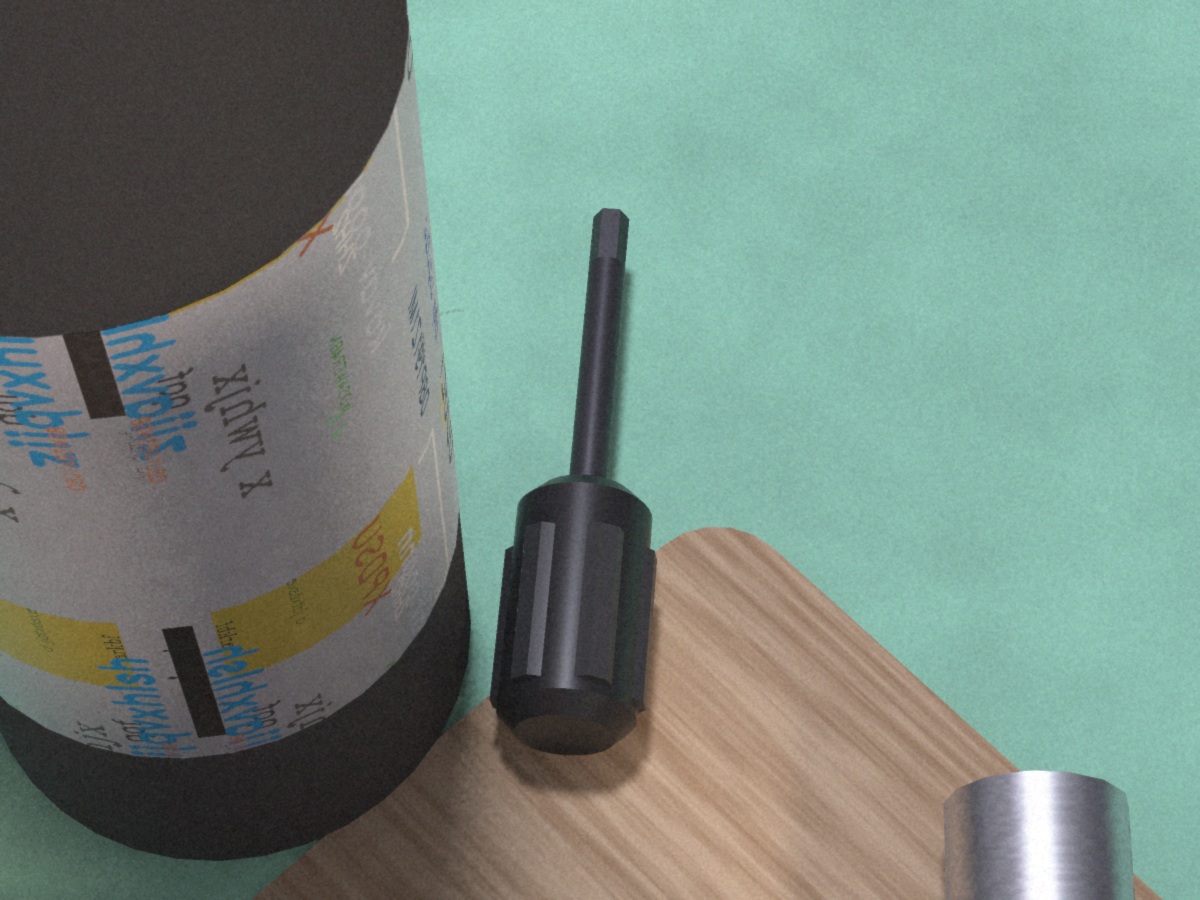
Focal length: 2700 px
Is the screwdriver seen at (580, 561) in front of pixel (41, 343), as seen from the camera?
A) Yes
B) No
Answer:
B
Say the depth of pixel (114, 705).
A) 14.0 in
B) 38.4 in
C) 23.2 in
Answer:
A
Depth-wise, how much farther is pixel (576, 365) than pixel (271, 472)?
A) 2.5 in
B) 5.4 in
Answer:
B
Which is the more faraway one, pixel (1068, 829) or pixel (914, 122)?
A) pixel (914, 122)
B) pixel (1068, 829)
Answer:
A
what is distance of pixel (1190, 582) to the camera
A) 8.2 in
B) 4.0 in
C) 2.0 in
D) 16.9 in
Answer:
D
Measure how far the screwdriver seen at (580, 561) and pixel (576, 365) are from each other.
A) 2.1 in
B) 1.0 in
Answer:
A
